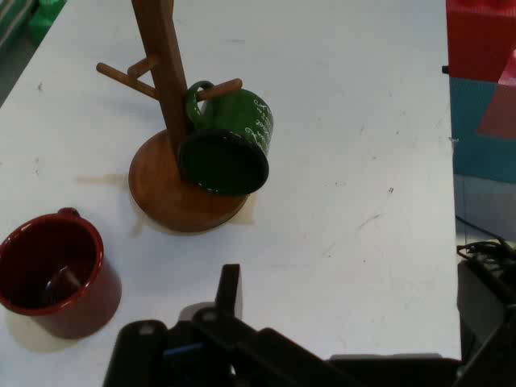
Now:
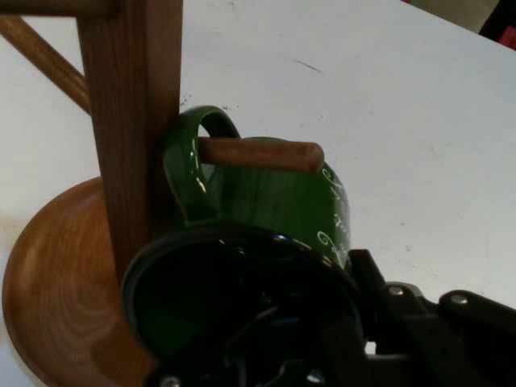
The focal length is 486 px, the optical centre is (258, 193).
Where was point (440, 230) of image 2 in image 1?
[334, 103]
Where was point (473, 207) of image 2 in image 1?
[350, 85]
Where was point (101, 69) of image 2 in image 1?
[160, 78]
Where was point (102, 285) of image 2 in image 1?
[175, 183]
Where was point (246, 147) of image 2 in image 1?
[214, 88]
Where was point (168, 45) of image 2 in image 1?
[178, 62]
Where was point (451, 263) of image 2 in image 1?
[343, 117]
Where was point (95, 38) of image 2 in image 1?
[157, 68]
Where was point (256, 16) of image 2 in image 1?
[194, 20]
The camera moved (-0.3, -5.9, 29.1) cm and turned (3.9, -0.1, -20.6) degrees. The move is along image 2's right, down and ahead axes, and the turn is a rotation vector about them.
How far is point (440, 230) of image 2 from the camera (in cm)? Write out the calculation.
Match in image 1: (334, 103)
Lens distortion: small
With the camera's turn undone = (334, 103) rotated by (-3.9, 0.1, 20.6) degrees = (355, 168)
Parallax in x = 355 − 440 = -85 px
Pixels from centre = 355 − 258 = 97 px
Depth = (focal length × move right − pixels from centre × move ahead) / parallax = (486 × (-0.3) − 97 × 29.1) / (-85) = (-145.8 − 2822.7) / (-85) = -2968.5 / (-85) = 34.9 cm
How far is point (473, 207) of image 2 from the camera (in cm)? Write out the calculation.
Match in image 1: (350, 85)
Lens distortion: small
With the camera's turn undone = (350, 85) rotated by (-3.9, 0.1, 20.6) degrees = (376, 157)
Parallax in x = 376 − 473 = -97 px
Pixels from centre = 376 − 258 = 118 px
Depth = (focal length × move right − pixels from centre × move ahead) / parallax = (486 × (-0.3) − 118 × 29.1) / (-97) = (-145.8 − 3433.8) / (-97) = -3579.6 / (-97) = 36.9 cm
